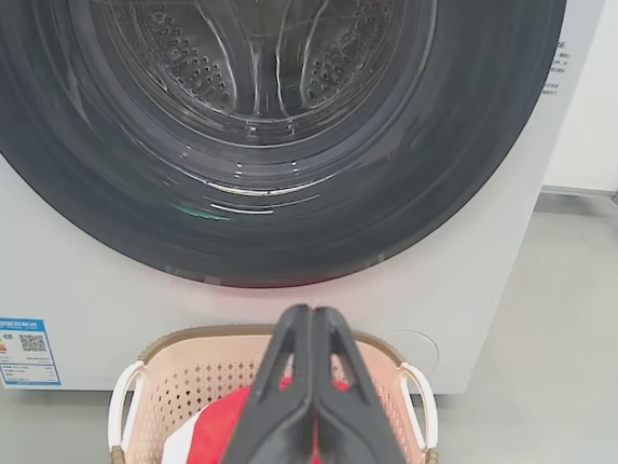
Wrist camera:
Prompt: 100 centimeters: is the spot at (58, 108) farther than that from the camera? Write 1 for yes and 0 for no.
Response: 0

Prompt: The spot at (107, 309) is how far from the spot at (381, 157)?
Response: roughly 34.5 centimeters

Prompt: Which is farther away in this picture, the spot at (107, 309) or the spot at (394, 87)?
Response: the spot at (107, 309)

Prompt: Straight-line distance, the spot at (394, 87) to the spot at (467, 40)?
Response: roughly 7.6 centimeters

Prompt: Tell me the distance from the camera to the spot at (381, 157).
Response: roughly 50.4 centimeters

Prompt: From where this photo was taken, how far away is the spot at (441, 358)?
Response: roughly 67.0 centimeters

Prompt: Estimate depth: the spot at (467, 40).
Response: roughly 45.5 centimeters

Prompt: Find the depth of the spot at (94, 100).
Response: roughly 48.6 centimeters

